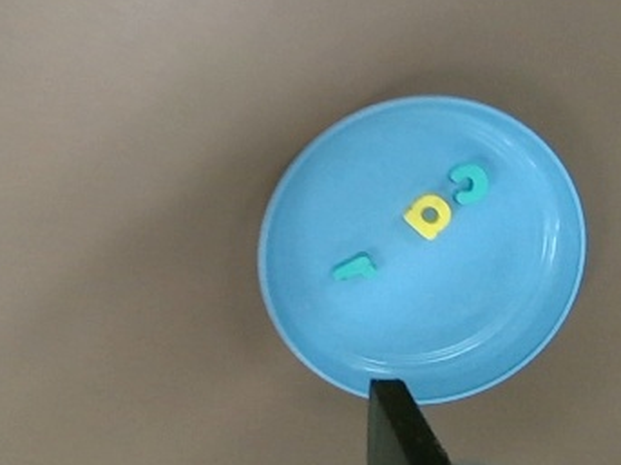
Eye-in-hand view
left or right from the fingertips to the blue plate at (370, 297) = Right
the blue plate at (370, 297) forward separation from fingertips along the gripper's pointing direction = 0.29 meters
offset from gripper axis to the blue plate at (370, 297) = 0.11 meters to the right, then 0.07 meters down
